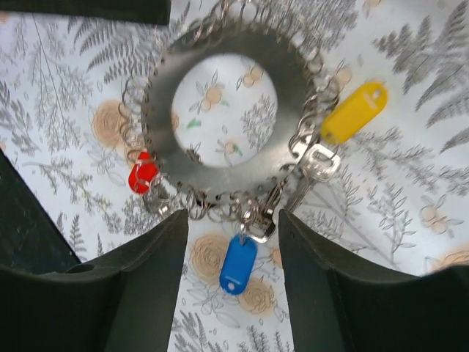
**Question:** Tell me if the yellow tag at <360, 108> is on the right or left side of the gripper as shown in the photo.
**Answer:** right

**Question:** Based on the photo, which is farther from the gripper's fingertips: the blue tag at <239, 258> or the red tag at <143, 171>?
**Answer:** the red tag

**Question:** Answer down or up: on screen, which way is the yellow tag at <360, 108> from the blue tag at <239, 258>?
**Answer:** up

